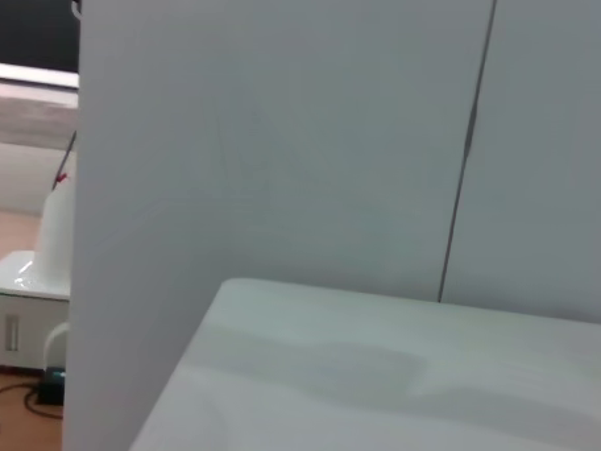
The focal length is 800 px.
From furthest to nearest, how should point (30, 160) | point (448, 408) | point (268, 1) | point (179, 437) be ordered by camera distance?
point (30, 160) → point (268, 1) → point (448, 408) → point (179, 437)

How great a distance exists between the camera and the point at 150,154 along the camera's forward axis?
2.732ft

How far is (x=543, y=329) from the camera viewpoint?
777mm

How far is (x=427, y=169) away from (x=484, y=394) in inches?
11.11

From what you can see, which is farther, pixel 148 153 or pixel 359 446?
pixel 148 153

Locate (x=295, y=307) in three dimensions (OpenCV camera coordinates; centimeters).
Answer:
(-0.4, 7.7, 74.1)

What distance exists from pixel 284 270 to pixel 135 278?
0.16 meters

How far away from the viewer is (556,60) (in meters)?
0.77

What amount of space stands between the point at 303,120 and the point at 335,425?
375 mm

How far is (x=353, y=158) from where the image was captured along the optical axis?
813mm

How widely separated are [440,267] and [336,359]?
0.802 ft

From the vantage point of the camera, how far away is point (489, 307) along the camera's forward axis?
0.84 meters

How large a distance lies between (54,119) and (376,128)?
4.88 m

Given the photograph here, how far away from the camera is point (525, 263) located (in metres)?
0.83

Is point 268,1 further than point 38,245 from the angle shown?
No

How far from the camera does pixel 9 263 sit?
8.258 feet

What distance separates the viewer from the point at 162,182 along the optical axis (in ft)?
2.75

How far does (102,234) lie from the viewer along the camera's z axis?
860 millimetres

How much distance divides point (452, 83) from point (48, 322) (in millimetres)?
1807

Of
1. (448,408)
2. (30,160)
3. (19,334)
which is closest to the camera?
(448,408)

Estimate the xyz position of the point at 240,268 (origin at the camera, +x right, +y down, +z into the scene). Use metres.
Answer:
(-0.064, 0.046, 0.854)

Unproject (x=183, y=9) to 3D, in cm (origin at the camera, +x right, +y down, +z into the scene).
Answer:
(-11.2, -20.8, 79.2)
